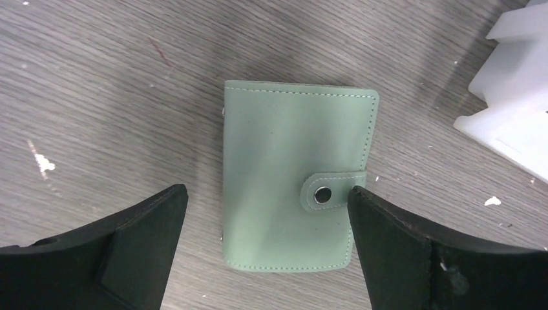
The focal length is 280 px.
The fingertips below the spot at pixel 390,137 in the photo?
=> Yes.
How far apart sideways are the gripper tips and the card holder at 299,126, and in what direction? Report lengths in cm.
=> In the left-right direction, the card holder at 299,126 is displaced from the claw by 1.7 centimetres to the right.
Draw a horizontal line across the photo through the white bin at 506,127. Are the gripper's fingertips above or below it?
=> In the photo, the gripper's fingertips are below the white bin at 506,127.
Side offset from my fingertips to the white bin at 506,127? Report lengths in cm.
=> I need to move sideways to line up with the white bin at 506,127, and the move is 10.9 centimetres to the right.
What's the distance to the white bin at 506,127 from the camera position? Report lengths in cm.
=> The white bin at 506,127 has a depth from the camera of 12.4 centimetres.
